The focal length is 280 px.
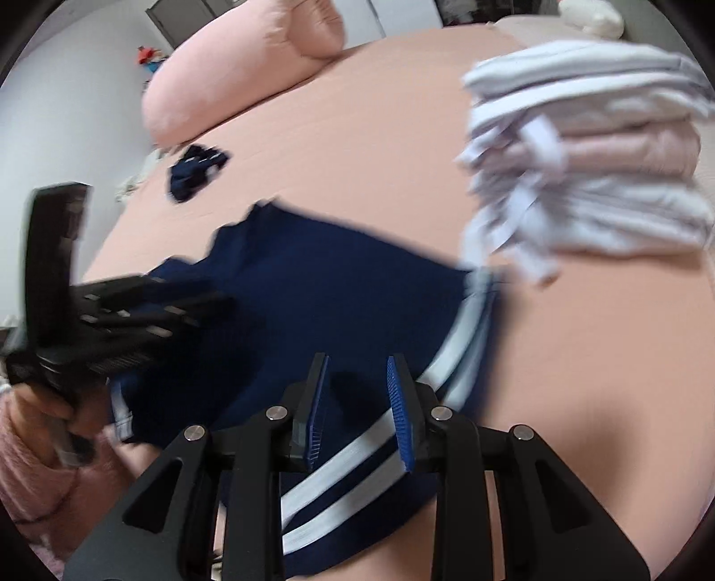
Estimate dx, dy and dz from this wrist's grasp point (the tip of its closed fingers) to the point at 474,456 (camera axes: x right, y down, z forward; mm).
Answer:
(30, 6, -71)

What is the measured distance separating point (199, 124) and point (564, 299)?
1.046 m

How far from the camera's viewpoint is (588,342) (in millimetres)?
124

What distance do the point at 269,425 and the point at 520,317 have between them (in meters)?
0.151

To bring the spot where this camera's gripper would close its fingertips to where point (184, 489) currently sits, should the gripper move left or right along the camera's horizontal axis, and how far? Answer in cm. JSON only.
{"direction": "left", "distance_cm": 4.4}

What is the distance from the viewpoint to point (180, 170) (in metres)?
0.437

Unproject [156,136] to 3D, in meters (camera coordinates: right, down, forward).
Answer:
(-0.756, -0.594, 0.700)

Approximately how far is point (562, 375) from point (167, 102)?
44.61 inches

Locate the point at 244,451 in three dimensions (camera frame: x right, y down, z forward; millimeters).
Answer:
(-30, 42, 61)

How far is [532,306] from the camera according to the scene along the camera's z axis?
0.488ft

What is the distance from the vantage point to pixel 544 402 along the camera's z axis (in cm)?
12.3

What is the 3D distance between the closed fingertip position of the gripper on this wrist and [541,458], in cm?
9.1

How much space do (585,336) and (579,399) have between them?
0.040 metres

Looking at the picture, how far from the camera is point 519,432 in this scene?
64 millimetres

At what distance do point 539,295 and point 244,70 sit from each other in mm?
865

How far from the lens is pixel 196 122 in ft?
2.240

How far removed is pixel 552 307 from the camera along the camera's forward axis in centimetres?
14.3

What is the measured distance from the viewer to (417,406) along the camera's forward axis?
83mm

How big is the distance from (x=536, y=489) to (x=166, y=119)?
114.8 cm

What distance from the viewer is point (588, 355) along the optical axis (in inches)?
4.77

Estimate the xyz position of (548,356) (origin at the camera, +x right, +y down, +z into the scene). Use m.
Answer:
(0.115, 0.038, 0.134)
